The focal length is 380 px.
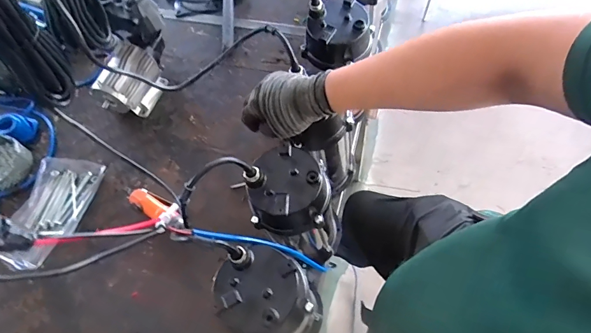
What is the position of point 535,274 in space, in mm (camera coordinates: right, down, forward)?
(181, 82, 289)

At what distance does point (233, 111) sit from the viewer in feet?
3.076

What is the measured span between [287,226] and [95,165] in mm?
540

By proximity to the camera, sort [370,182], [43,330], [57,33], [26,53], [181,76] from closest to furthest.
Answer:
[26,53] → [57,33] → [43,330] → [181,76] → [370,182]

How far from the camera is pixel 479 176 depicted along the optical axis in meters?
1.624

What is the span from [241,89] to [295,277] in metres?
0.592

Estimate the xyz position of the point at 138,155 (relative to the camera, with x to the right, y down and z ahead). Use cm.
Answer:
(-36.7, -2.7, 89.8)

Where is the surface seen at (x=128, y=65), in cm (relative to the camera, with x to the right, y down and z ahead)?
(-35.8, -21.6, 83.1)

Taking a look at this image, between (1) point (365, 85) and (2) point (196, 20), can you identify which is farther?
(2) point (196, 20)

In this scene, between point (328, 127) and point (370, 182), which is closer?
point (328, 127)

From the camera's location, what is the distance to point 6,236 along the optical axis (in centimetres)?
31.5

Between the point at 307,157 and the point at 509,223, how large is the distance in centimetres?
27.6

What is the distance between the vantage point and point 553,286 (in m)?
0.266

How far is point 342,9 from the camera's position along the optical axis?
692 millimetres

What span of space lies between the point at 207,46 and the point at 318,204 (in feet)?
2.164

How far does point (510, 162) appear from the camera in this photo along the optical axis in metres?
1.573

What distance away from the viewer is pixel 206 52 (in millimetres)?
1016

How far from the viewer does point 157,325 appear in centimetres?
73.1

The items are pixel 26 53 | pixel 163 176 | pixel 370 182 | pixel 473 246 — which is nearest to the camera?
pixel 473 246

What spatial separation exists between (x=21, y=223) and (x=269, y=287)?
2.073 feet

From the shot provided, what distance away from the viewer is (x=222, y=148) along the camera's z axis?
34.60 inches

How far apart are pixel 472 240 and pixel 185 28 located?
3.055 feet

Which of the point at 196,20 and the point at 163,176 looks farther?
the point at 196,20
